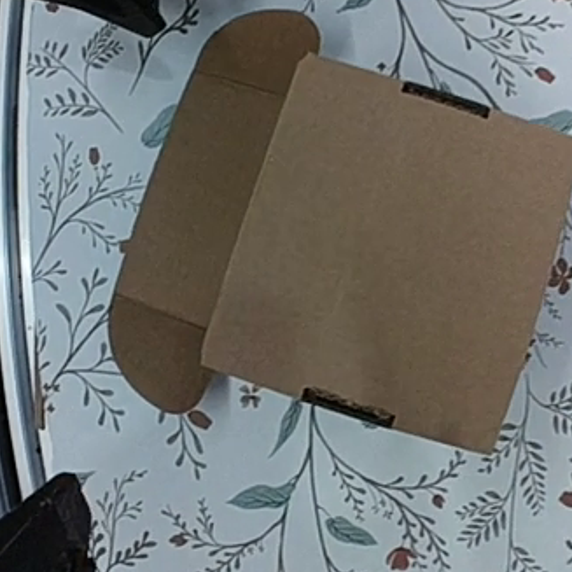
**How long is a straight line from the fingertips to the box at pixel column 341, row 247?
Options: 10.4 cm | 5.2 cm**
10.4 cm

